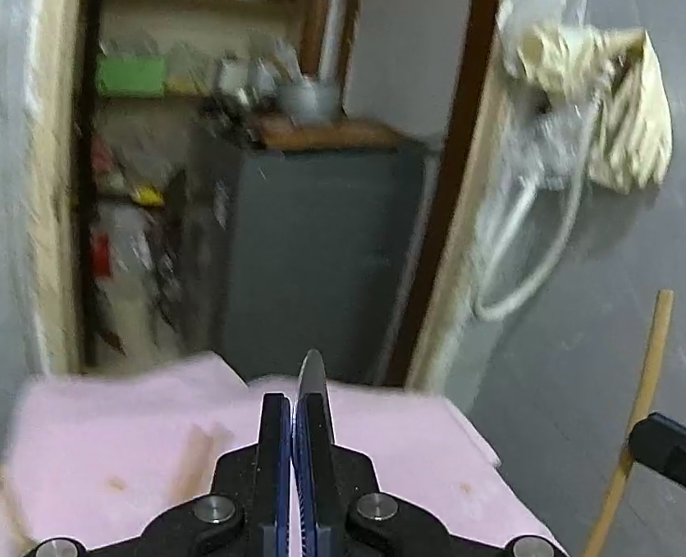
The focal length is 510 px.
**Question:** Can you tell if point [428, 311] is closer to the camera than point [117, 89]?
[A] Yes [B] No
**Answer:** [A] Yes

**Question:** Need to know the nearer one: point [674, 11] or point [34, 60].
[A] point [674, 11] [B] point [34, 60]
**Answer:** [B] point [34, 60]

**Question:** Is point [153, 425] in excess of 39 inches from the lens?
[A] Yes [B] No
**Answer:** [B] No

